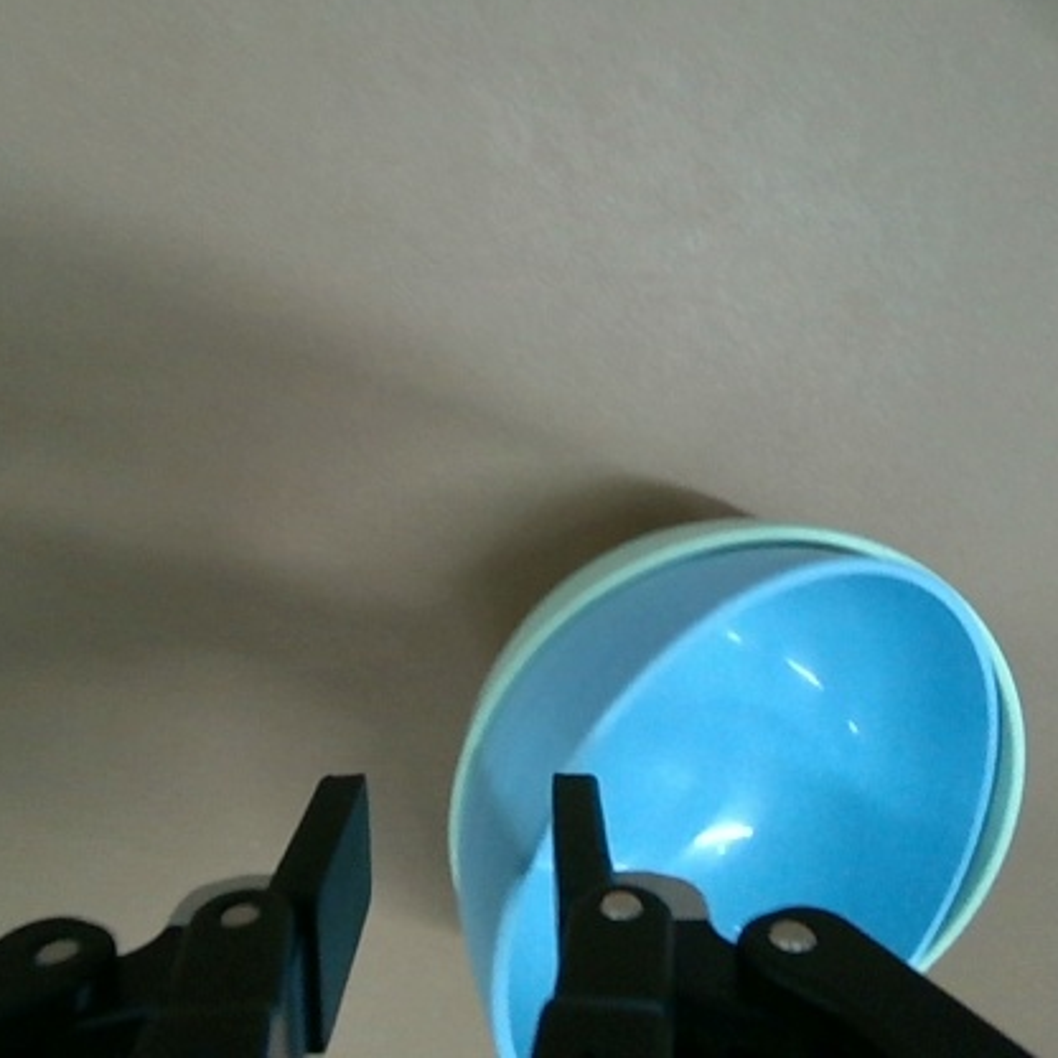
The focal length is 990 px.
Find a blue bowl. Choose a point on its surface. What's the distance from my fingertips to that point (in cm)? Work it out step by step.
Where the fingertips would meet: at (459, 831), depth ≈ 16.4 cm
Blue bowl: at (782, 708), depth ≈ 25.5 cm
Ahead = object depth − fingertip depth = 25.5 − 16.4 = 9.1 cm
Right of the fingertips ≈ 7.8 cm
Down from the fingertips ≈ 0.2 cm
Total distance = √(ahead² + right² + down²) = √(9.1² + 7.8² + 0.2²) = 12.0 cm
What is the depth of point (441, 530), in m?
0.248
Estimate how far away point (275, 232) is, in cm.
22.5
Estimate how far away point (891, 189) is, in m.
0.244
